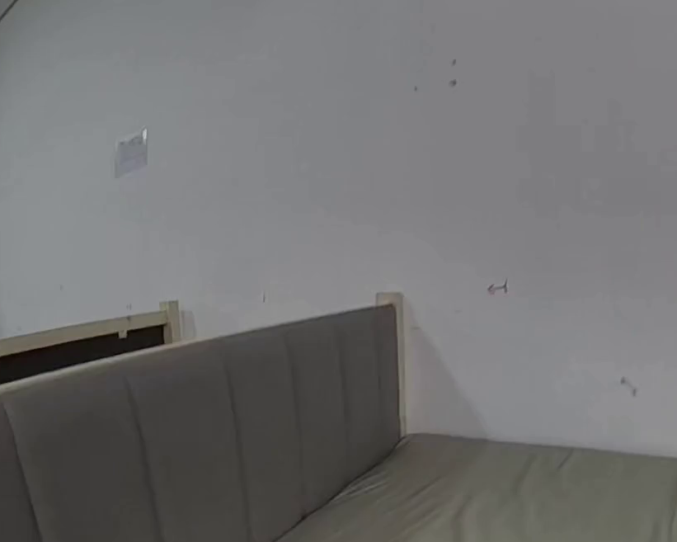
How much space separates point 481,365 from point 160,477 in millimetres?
852

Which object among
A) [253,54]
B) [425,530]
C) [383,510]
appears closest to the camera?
[425,530]

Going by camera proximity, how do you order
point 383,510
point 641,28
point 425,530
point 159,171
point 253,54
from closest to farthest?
point 425,530 < point 383,510 < point 641,28 < point 253,54 < point 159,171

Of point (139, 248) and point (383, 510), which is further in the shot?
point (139, 248)

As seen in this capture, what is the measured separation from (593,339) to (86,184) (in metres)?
2.08

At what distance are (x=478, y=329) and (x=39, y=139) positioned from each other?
2.45 metres

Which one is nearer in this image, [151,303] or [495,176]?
[495,176]

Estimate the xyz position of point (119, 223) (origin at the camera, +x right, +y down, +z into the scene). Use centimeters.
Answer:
(-89.8, -23.4, 183.9)

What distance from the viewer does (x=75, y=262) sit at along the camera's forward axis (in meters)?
2.03

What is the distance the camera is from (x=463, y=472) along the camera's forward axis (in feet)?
2.98

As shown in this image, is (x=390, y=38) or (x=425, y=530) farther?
(x=390, y=38)

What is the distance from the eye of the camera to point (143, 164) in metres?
1.76

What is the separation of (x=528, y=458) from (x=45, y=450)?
963mm

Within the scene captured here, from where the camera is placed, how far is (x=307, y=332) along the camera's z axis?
829 mm

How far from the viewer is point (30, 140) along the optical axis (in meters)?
2.31

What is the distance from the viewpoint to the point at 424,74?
1.20 metres

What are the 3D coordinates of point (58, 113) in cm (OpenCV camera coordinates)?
(-143.3, -89.6, 213.7)

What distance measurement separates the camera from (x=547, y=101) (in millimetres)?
1045

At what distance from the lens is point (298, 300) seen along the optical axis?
140.4cm

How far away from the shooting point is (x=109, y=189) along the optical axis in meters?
1.88

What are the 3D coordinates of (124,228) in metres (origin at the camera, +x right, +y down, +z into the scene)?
(-0.873, -0.207, 1.826)

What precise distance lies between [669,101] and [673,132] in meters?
0.08

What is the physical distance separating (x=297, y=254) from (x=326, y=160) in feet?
0.95
